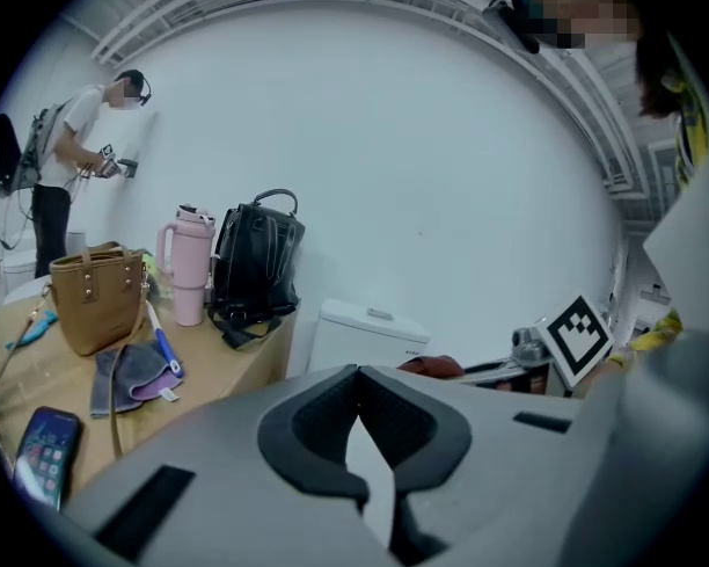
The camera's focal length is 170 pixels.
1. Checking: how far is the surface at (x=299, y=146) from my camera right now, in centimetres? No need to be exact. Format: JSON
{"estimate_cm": 59}
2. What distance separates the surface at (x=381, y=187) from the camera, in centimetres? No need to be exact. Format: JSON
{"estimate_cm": 63}
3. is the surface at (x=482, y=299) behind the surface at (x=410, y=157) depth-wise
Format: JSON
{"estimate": true}
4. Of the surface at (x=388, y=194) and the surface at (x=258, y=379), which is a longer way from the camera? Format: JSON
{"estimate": "surface at (x=388, y=194)"}
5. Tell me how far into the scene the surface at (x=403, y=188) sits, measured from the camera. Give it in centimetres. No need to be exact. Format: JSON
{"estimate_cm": 63}
